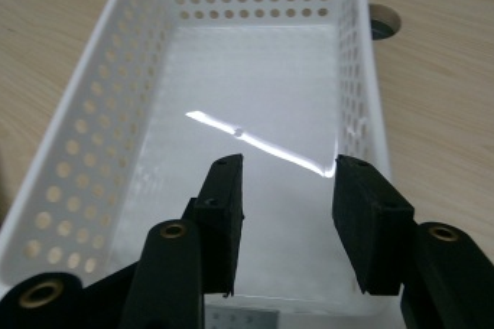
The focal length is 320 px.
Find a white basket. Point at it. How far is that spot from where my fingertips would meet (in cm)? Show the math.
Where the fingertips would meet: pixel (282, 174), depth ~ 11.2 cm
White basket: pixel (223, 72), depth ~ 27.2 cm
Ahead = object depth - fingertip depth = 27.2 - 11.2 = 16.0 cm
Right of the fingertips ~ -3.9 cm
Down from the fingertips ~ -7.8 cm
Straight-line distance = sqrt(ahead**2 + right**2 + down**2) = sqrt(16.0**2 + (-3.9)**2 + (-7.8)**2) = 18.2 cm
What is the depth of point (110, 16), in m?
0.21
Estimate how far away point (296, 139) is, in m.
0.23
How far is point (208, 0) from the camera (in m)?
0.28
